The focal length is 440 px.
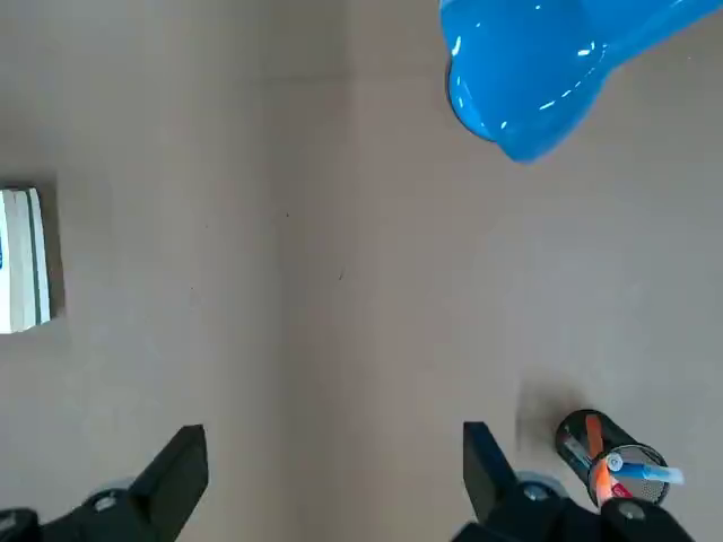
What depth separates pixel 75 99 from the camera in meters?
0.53

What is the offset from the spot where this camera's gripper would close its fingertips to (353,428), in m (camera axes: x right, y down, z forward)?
(-0.005, 0.150, 0.418)

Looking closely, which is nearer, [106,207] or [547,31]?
[547,31]

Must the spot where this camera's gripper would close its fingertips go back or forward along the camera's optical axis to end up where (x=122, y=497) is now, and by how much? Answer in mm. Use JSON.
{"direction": "back", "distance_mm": 57}

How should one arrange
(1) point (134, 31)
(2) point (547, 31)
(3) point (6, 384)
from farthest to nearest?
(3) point (6, 384) > (1) point (134, 31) > (2) point (547, 31)

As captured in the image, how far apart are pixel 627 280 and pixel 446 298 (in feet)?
0.74

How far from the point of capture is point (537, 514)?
0.291 feet

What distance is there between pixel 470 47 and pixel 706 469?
64.5cm

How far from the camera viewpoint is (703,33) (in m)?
0.50

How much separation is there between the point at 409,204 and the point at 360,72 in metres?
0.17

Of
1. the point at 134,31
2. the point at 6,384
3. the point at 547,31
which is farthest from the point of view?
the point at 6,384

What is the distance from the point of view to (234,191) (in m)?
0.54

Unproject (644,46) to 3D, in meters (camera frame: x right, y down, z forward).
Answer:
(0.140, -0.113, 0.217)

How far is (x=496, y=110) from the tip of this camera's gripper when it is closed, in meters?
0.18

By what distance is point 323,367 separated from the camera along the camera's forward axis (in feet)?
1.85

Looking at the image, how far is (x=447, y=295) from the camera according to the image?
0.55m

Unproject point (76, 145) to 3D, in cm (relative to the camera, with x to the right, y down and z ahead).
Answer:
(-35.6, -15.9, 53.8)

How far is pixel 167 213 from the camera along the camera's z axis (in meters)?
0.55

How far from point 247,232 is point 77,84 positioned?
0.896 feet

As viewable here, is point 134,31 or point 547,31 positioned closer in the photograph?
point 547,31

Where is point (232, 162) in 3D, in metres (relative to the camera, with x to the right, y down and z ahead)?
(-0.161, -0.136, 0.536)

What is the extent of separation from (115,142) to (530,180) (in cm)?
51.1

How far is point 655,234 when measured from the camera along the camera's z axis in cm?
53.4

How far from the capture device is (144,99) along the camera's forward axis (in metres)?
0.53

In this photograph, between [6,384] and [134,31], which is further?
[6,384]

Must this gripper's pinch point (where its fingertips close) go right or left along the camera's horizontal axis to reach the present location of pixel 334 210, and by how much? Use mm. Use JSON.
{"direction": "left", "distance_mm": 26}

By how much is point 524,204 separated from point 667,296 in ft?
0.71
